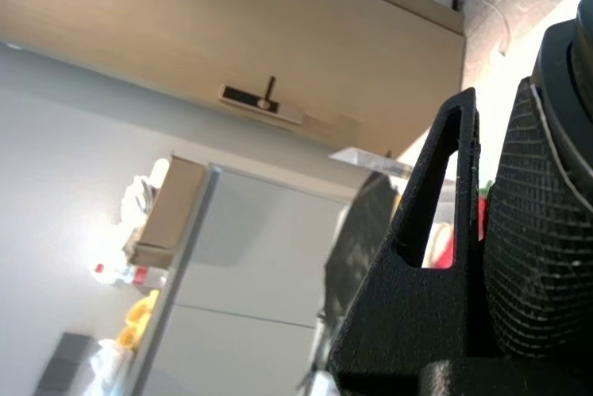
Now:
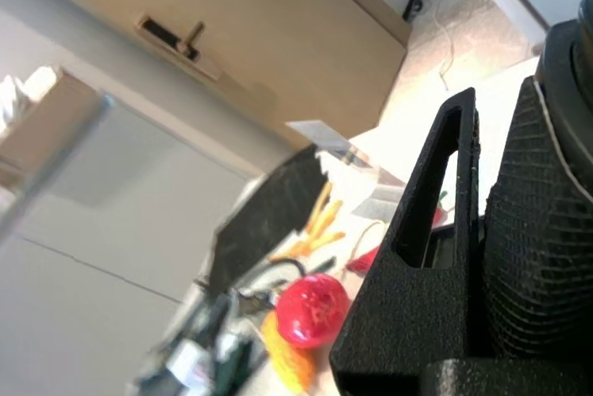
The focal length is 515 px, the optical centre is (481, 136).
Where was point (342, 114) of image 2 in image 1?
[421, 119]
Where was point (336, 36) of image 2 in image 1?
[394, 47]
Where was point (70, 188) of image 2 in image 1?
[208, 255]
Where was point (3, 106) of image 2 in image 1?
[138, 201]
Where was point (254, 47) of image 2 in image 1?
[324, 82]
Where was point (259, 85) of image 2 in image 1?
[339, 116]
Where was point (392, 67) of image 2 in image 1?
[457, 59]
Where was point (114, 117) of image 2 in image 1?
[224, 183]
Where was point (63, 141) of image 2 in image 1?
[191, 216]
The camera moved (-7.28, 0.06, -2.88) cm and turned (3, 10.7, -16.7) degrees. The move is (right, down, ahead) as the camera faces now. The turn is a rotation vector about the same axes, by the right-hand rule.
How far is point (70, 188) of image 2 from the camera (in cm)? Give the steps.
Same point in image 1: (208, 255)
Lens distortion: too large to triangulate
Depth ≈ 163.4 cm
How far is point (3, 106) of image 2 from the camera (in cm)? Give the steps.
Same point in image 1: (138, 201)
Lens distortion: too large to triangulate
Depth ≈ 155.8 cm
